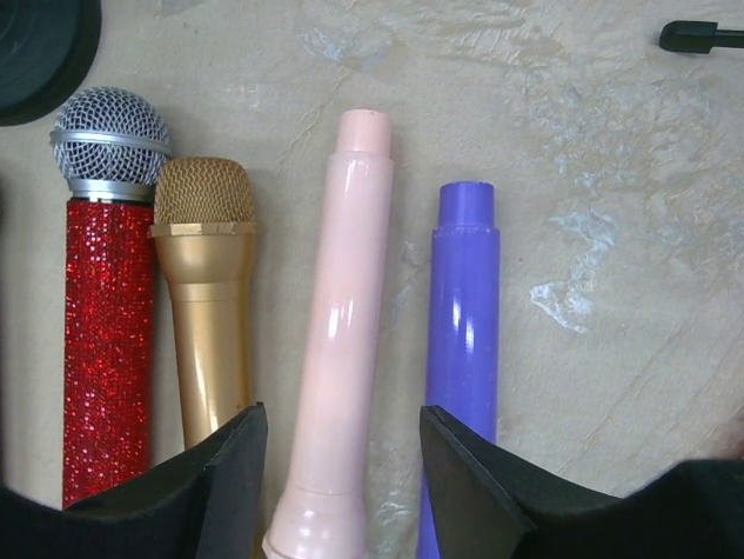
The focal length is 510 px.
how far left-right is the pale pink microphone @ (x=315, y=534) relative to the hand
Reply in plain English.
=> Around 1.3 cm left.
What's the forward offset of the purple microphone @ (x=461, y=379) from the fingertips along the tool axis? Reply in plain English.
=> Estimated 5.5 cm.
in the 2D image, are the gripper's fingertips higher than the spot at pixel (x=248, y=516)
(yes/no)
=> Yes.
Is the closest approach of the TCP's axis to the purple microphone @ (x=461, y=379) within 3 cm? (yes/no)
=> No.
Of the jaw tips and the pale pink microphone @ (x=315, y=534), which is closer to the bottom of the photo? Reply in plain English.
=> The pale pink microphone @ (x=315, y=534) is closer to the bottom edge than the jaw tips.
